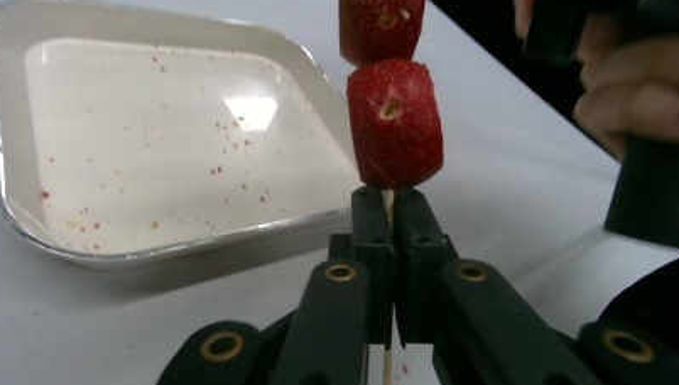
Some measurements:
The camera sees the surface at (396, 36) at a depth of 87 millimetres.
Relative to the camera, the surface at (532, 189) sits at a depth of 271 millimetres.
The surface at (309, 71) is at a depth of 231 millimetres.
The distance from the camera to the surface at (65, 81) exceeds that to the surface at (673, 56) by 45 millimetres.
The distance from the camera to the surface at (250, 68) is 229 millimetres.
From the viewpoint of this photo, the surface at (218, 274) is 134 millimetres away.
